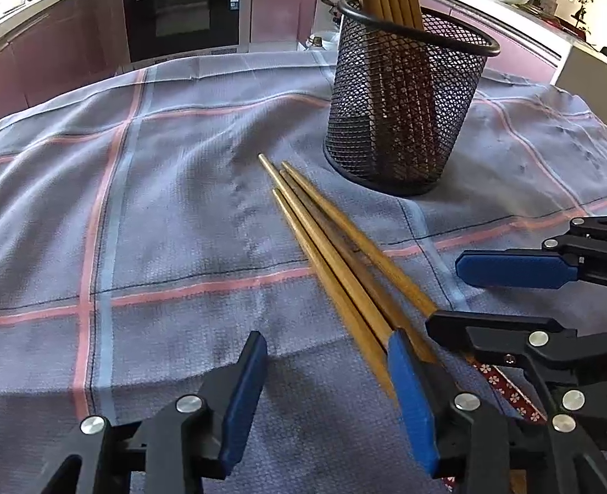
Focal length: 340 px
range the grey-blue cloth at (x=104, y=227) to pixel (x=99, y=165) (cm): 6
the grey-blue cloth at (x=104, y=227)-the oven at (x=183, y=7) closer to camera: grey-blue cloth
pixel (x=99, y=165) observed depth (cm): 18
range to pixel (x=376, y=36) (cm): 13
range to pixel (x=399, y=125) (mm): 157
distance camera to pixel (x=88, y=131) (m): 0.21
